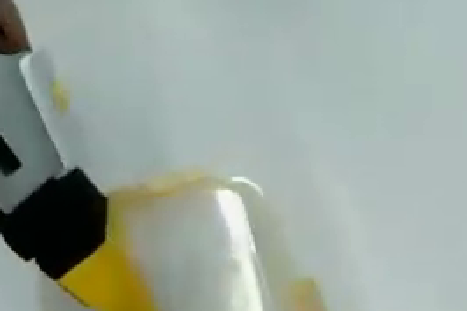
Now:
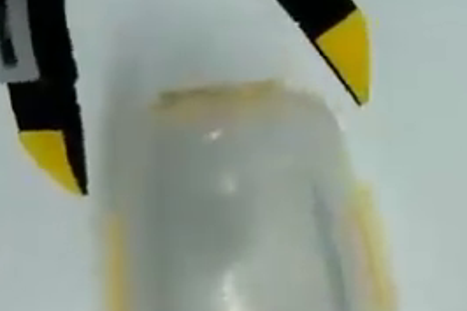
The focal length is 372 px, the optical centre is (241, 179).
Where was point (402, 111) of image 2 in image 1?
[373, 156]
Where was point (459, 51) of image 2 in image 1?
[435, 68]
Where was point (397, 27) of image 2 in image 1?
[362, 53]
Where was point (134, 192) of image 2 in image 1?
hidden
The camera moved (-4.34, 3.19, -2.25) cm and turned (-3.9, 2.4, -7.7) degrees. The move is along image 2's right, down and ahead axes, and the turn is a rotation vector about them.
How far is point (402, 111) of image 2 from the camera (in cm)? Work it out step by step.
Same point in image 1: (373, 156)
Lens distortion: too large to triangulate
Estimated depth ≈ 26.6 cm
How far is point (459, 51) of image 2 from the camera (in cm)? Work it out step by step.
Same point in image 1: (435, 68)
Lens distortion: too large to triangulate
Estimated depth ≈ 29.9 cm
